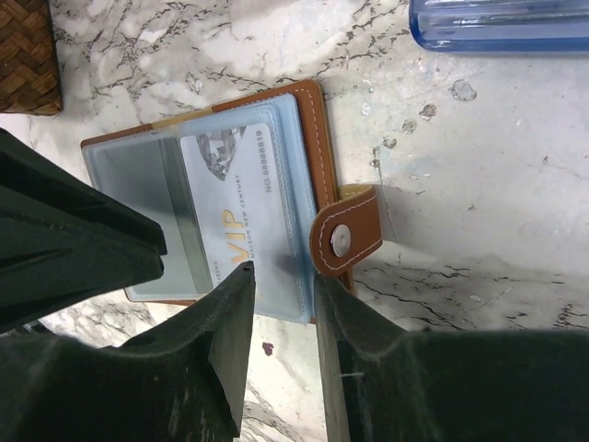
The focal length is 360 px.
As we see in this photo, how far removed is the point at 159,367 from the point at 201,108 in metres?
0.147

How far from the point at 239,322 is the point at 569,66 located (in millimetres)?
116

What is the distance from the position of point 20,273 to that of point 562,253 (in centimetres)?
18.4

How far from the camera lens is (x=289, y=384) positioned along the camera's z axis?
19.6cm

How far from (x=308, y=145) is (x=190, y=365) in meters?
0.093

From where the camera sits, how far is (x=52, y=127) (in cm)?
27.3

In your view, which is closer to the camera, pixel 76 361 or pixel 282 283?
pixel 76 361

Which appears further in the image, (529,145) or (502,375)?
(529,145)

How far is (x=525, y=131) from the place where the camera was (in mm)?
102

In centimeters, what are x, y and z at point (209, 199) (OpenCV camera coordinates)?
(-4.1, -1.1, 17.0)

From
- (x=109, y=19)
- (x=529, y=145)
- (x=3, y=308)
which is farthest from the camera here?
(x=109, y=19)

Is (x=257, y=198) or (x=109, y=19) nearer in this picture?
(x=257, y=198)

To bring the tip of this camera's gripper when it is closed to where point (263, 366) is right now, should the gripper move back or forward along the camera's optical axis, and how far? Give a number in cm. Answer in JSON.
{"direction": "forward", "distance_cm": 5.6}

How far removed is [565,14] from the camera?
77 mm

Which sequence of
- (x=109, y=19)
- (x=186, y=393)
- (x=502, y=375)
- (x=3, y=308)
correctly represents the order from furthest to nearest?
1. (x=109, y=19)
2. (x=3, y=308)
3. (x=186, y=393)
4. (x=502, y=375)

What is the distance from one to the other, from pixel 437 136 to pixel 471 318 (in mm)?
64

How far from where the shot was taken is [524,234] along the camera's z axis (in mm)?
109

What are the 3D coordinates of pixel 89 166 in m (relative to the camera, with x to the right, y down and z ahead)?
(-0.113, -0.031, 0.194)

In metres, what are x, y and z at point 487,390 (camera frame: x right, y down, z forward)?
(0.016, 0.014, 0.030)

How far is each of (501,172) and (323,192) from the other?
0.060 metres

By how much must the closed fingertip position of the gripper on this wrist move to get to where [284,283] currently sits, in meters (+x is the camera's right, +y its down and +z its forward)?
(0.000, 0.007, 0.010)

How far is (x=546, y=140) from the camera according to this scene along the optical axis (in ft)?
0.326

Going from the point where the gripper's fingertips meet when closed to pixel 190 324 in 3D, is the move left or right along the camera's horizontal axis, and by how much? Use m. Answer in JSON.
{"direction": "left", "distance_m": 0.020}

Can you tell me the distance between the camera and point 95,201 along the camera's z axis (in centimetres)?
15.3

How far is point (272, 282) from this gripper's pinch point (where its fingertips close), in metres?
0.016

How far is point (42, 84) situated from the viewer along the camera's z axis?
8.95 inches

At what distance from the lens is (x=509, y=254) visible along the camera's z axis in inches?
4.46
